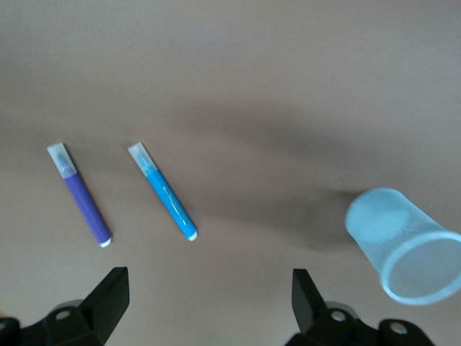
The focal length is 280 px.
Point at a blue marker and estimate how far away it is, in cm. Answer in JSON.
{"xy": [137, 151], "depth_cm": 30.1}
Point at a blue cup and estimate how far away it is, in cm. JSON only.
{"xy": [390, 215], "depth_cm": 29.8}
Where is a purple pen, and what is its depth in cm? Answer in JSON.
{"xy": [58, 153], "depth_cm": 29.3}
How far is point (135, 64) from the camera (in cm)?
26.9
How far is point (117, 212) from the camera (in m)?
0.33
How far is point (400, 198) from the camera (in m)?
0.32
